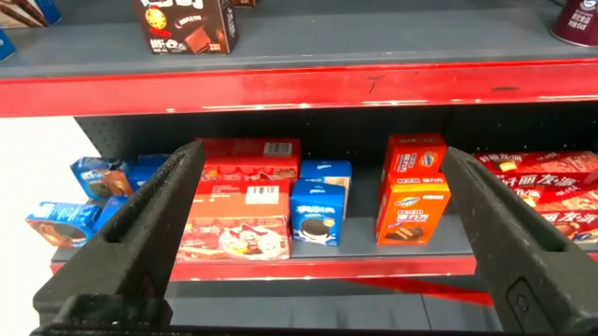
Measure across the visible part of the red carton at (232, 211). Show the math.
Real size ~ 15.8 cm
Endpoints: (232, 181), (234, 259)
Apparent size = sqrt((234 - 232)**2 + (259 - 181)**2) = 78 px
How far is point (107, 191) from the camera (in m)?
0.71
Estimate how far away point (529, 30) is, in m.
0.34
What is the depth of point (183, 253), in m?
0.59
